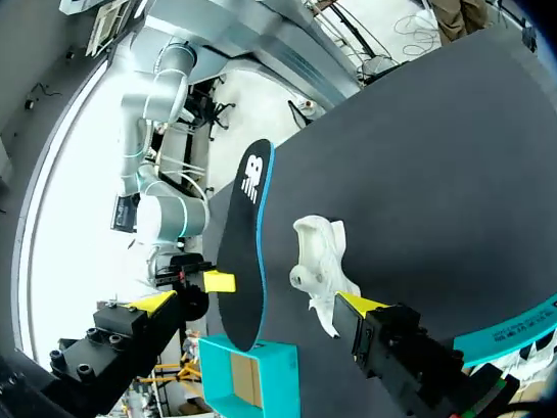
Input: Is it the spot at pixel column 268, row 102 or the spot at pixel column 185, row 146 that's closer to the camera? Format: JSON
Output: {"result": "spot at pixel column 268, row 102"}
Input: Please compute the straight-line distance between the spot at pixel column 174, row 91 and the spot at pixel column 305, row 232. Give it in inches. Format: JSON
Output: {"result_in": 18.2}
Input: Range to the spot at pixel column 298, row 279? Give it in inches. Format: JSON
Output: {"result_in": 16.8}
